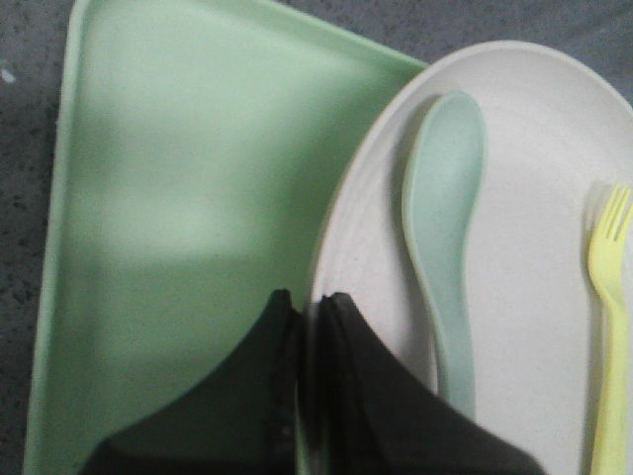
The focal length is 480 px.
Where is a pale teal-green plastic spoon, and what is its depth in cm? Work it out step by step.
Pixel: (445, 167)
Opposite edges: (436, 356), (447, 94)
Span in the image = √((447 - 436)² + (356 - 94)²) = 262 px
Real span ≈ 9.1 cm
Depth = focal length · real span / span in the image = 480 · 9.1 / 262 = 16.7 cm
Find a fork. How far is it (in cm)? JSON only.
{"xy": [607, 242], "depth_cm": 22.3}
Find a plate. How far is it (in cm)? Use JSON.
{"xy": [559, 124], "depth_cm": 20.7}
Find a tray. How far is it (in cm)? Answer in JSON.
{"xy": [216, 118], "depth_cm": 17.0}
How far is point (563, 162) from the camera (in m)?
0.215
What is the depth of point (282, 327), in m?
0.100
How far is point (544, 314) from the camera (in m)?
0.205
